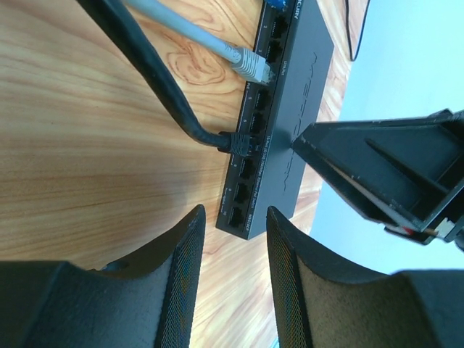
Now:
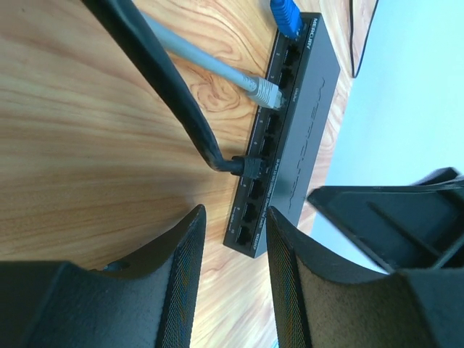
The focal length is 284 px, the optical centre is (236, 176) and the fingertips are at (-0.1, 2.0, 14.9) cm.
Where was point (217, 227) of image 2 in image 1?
[207, 209]
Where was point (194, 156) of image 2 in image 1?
[176, 130]
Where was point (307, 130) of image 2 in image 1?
[299, 108]
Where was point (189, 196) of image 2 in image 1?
[174, 174]
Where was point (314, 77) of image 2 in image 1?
[304, 51]
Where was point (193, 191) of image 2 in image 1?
[177, 169]
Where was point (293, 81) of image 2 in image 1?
[282, 54]
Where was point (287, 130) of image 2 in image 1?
[277, 106]
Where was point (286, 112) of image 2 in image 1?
[275, 86]
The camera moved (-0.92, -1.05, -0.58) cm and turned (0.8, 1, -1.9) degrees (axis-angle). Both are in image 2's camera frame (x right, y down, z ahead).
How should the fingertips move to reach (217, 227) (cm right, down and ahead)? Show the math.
Match in image 1: (207, 209)
Lens distortion: small
Corrected for the turn = (207, 209) rotated by (-0.8, -1, 1.9) degrees = (201, 212)
Disparity in x = 201 - 217 = -16 px
Pixels from centre = 201 - 236 = -35 px
Depth = (focal length · move right - pixels from centre · move ahead) / disparity = (284 · (-0.92) - (-35) · (-0.58)) / (-16) = (-261.28 - 20.3) / (-16) = -281.58 / (-16) = 17.6 cm
Right of the camera = (x - centre x) · depth / focal length = (217 - 236) · 17.6 / 284 = -1.2 cm
Down from the camera = (y - centre y) · depth / focal length = (227 - 176) · 17.6 / 284 = 3.2 cm
Offset = (right, down, depth) - fingertips = (-1.2, 3.2, 17.6) - (-0.1, 2.0, 14.9) = (-1.1, 1.2, 2.7) cm
Between the fingers? no
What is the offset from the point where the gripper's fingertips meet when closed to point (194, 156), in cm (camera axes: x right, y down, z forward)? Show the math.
Match in image 1: (176, 130)
Lens distortion: small
Corrected for the turn = (176, 130) rotated by (-0.8, -1, 1.9) degrees = (172, 132)
Disparity in y = 132 - 156 = -24 px
Pixels from centre = 132 - 176 = -44 px
Depth = (focal length · move down - pixels from centre · move ahead) / disparity = (284 · (-1.05) - (-44) · (-0.58)) / (-24) = (-298.2 - 25.52) / (-24) = -323.72 / (-24) = 13.5 cm
Right of the camera = (x - centre x) · depth / focal length = (194 - 236) · 13.5 / 284 = -2.0 cm
Down from the camera = (y - centre y) · depth / focal length = (156 - 176) · 13.5 / 284 = -1.0 cm
Offset = (right, down, depth) - fingertips = (-2.0, -1.0, 13.5) - (-0.1, 2.0, 14.9) = (-1.9, -3.0, -1.4) cm
Between the fingers? no
